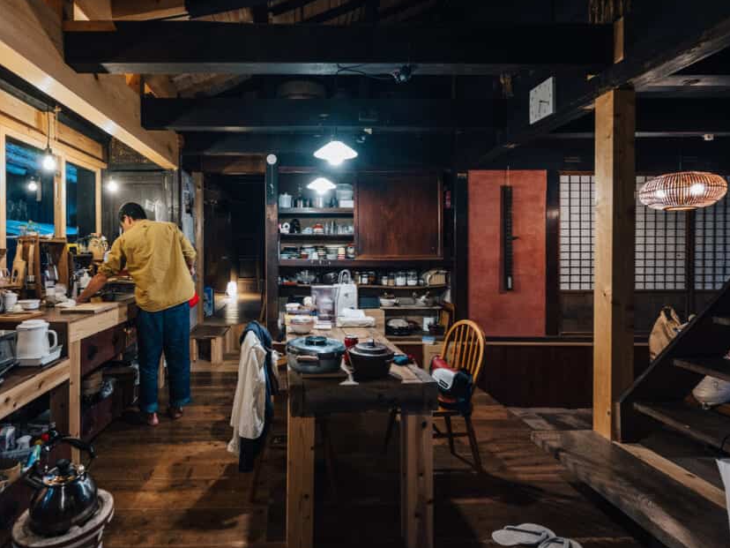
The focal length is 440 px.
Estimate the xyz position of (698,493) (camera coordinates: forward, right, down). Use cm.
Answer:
(188, 137, 90)

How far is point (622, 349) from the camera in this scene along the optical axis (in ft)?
9.08

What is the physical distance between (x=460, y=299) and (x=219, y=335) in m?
3.26

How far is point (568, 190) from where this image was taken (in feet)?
19.6

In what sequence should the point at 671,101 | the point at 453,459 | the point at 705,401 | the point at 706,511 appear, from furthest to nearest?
the point at 671,101, the point at 453,459, the point at 705,401, the point at 706,511

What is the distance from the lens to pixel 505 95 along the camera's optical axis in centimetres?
488

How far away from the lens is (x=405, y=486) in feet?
7.56

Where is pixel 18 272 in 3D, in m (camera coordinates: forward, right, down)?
(3.34, -2.68, -0.01)

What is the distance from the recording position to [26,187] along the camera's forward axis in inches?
167

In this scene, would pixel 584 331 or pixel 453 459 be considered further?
pixel 584 331

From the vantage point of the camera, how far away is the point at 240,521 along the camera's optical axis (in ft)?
8.29

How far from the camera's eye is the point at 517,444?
3.65 metres

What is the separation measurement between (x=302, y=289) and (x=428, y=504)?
4.12 metres

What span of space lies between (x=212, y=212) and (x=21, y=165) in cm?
473

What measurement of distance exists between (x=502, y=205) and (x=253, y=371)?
4492 millimetres

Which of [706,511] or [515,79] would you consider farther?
[515,79]

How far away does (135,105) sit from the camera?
13.9ft

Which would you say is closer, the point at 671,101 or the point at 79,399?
the point at 79,399

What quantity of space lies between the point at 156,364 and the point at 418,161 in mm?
4030

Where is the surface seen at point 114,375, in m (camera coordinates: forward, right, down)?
(3.95, -2.27, 0.92)

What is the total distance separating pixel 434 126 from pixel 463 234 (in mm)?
1704

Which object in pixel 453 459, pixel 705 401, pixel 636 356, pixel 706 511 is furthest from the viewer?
pixel 636 356

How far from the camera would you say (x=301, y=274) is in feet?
19.7
